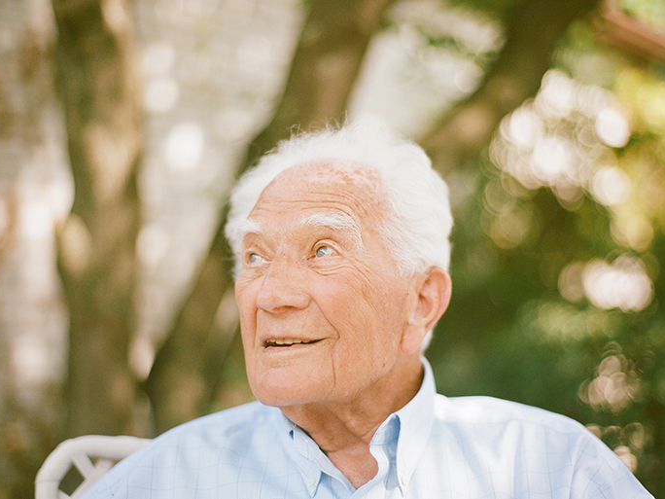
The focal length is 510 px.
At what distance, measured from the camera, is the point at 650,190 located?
145 inches

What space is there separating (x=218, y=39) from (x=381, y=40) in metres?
1.54

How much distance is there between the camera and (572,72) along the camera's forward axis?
350 centimetres

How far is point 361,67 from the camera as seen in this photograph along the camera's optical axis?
245cm

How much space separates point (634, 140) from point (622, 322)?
1.47m

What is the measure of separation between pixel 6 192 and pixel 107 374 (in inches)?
60.8

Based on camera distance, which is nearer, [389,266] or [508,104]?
[389,266]

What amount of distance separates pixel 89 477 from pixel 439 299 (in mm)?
1222

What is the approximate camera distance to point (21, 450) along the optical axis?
2.83 meters

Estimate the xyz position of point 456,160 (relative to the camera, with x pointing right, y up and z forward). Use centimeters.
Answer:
(65, 47, 269)

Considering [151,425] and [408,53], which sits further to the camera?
[408,53]

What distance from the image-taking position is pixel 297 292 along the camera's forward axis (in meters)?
1.33

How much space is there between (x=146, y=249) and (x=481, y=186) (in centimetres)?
256

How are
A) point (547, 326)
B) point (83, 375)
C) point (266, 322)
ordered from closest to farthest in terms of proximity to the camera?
point (266, 322) → point (83, 375) → point (547, 326)

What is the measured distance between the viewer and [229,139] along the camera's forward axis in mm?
4128

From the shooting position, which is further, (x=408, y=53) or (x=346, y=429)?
(x=408, y=53)

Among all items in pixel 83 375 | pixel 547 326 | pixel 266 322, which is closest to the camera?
pixel 266 322

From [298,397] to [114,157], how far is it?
5.02 ft

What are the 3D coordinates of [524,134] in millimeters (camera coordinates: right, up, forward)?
(1583, 945, 4216)

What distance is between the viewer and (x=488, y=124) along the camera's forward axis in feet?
8.67

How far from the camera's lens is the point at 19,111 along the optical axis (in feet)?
10.4

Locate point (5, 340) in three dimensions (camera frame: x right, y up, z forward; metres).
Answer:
(-2.03, -0.57, 3.15)

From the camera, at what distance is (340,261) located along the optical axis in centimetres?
138
